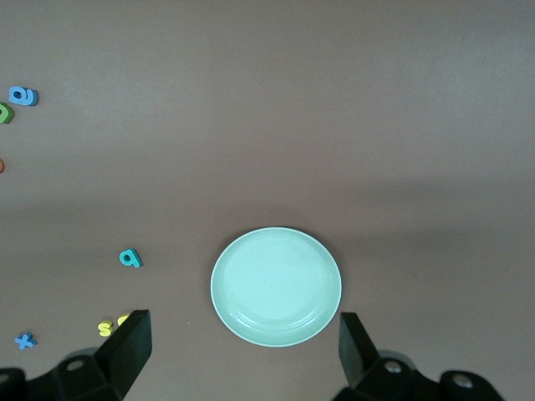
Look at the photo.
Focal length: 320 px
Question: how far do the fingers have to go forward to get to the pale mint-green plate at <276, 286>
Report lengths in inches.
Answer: Looks like 13 in.

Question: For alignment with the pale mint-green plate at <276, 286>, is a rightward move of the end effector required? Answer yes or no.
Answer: Yes

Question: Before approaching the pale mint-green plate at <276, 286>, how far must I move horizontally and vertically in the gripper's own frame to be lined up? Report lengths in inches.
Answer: It's 1 in right and 4 in down.

